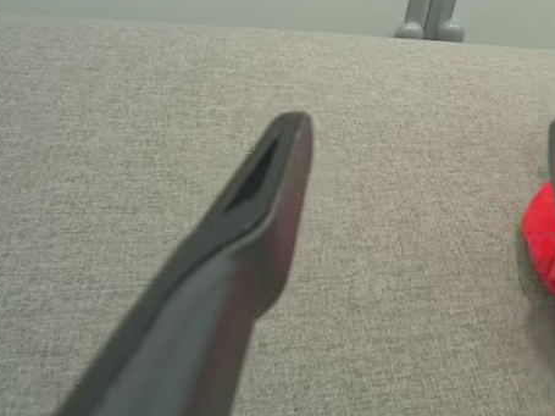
Q1. Between the spot at pixel column 5, row 59 and the spot at pixel column 462, row 11, how far is it in mm? Digits only.
A1. 580

Q2. Depth estimate for the spot at pixel column 361, row 333, please. In mm, please. Digits only.
A2. 231

Q3. I'd like the distance from the camera to the spot at pixel column 427, row 370. In mm, please. Digits only.
A3. 221

Q4. Need to know the nearer one: the spot at pixel column 516, row 68 or the spot at pixel column 462, row 11.
A4. spot at pixel column 516, row 68

Q5. Compare the spot at pixel column 472, row 227 with the spot at pixel column 5, row 59: which one is closer to the camera?
A5. spot at pixel column 472, row 227

Q6. The spot at pixel column 358, row 287 — depth in mm? Digits only.
A6. 246

Q7. How far off is the spot at pixel column 361, row 333 from the spot at pixel column 516, row 68 in mm? Digits only.
A7. 255

